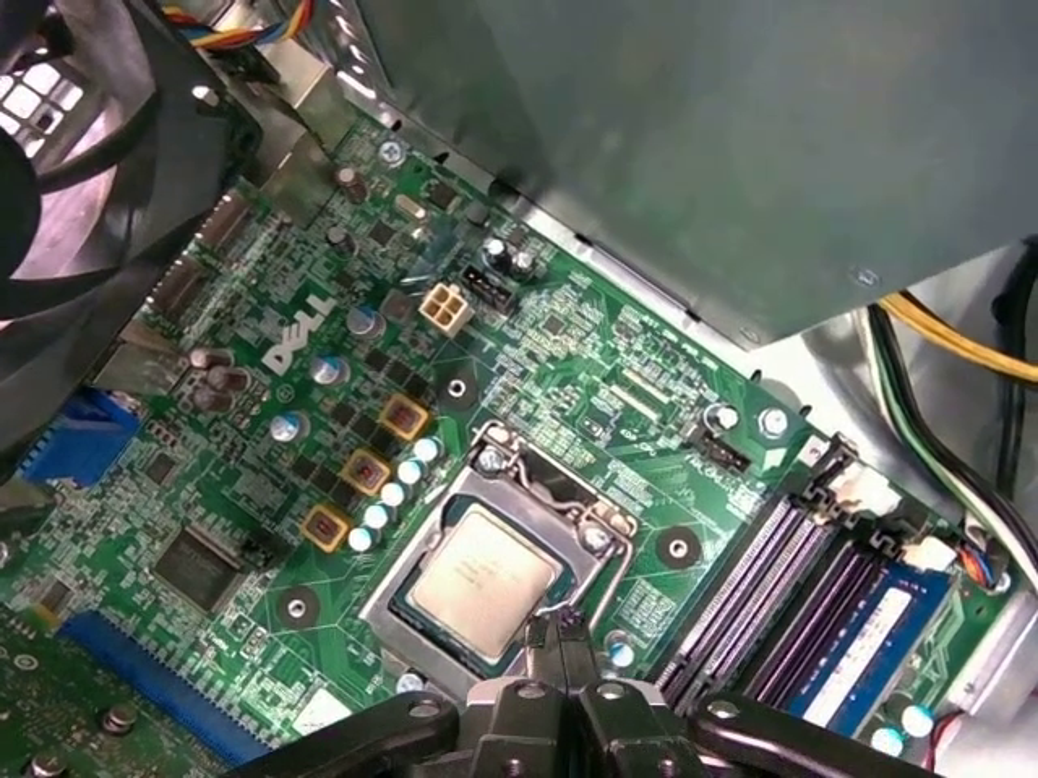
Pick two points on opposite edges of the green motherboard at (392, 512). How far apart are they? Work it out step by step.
Real span ≈ 16.0 cm
Opposite edges: (247, 728), (568, 254)
Span in pixels = sqrt((568 - 247)^2 + (728 - 254)^2) = 572 px
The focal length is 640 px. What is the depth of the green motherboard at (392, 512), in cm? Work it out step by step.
Depth = focal length * real span / span in pixels = 640 * 16.0 / 572 = 17.9 cm
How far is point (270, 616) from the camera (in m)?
0.177
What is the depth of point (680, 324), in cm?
18.8
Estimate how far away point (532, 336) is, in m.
0.182
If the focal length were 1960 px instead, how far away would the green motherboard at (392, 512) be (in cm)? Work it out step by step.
Depth = focal length * real span / span in pixels = 1960 * 16.0 / 572 = 54.8 cm
